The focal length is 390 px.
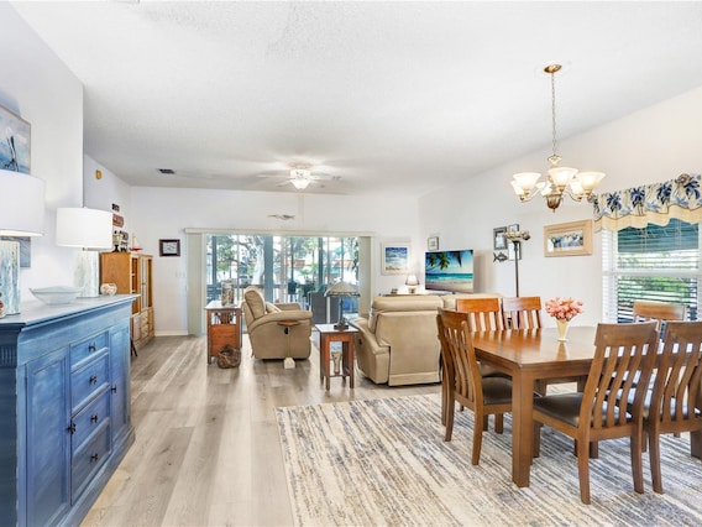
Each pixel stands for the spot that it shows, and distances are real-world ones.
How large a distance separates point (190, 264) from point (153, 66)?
487 cm

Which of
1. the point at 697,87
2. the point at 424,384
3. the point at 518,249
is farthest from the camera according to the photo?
the point at 518,249

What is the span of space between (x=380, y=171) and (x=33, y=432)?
5137 mm

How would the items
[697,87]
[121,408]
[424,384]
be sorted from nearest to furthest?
[121,408], [697,87], [424,384]

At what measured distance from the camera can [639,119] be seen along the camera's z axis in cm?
364

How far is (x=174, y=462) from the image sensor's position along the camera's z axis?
2510 millimetres

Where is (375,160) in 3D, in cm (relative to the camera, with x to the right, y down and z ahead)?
(32, -140, 529)

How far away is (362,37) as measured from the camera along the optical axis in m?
2.40

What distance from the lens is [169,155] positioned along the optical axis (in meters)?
4.95

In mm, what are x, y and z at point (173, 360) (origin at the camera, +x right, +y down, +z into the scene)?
(-2392, 1307, 5219)

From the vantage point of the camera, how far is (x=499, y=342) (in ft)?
8.98

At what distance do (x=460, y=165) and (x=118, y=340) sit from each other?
4.73m

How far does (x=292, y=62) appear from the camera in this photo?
8.87 ft

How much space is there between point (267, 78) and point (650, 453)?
3458 mm

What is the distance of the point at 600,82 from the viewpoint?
3.05 meters

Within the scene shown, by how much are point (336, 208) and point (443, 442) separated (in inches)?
224

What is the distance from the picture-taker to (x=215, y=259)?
746cm

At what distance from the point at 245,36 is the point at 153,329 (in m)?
5.85

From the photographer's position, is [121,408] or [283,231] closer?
[121,408]

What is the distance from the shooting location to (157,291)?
23.0 ft

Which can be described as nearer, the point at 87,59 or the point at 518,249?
the point at 87,59

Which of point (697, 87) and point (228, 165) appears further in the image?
point (228, 165)

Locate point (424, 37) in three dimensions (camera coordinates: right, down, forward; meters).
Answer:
(0.45, -1.39, 2.41)
